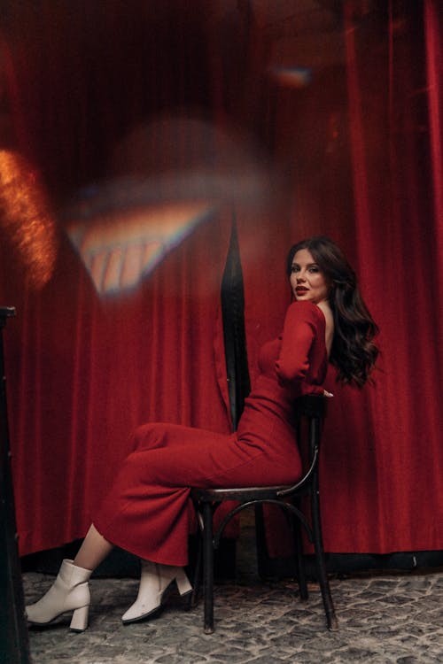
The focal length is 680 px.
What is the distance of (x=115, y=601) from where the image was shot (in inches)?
113

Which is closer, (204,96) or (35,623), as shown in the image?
(35,623)

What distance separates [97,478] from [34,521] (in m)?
0.35

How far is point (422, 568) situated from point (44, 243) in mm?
2375

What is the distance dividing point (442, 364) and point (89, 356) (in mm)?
1682

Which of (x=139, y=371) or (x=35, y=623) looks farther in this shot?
(x=139, y=371)

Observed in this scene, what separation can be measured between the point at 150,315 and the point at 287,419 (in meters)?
0.97

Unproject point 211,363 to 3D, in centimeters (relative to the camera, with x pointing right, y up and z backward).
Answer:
(-5, -15, -324)

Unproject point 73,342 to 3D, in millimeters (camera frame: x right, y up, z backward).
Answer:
(-711, -49, -3281)

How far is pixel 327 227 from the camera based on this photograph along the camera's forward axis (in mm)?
3283

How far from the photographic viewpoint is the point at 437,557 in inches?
127

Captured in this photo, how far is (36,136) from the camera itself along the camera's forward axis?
328 cm

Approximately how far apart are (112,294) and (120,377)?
400 mm

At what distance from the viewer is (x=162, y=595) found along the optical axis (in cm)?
262

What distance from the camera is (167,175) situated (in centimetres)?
327

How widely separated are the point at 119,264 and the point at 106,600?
4.95 feet

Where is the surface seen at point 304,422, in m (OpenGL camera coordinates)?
(0.39, -0.43, -3.24)

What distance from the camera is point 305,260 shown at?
2752mm

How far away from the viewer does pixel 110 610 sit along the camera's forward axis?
8.96 feet

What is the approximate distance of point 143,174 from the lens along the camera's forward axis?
329 centimetres
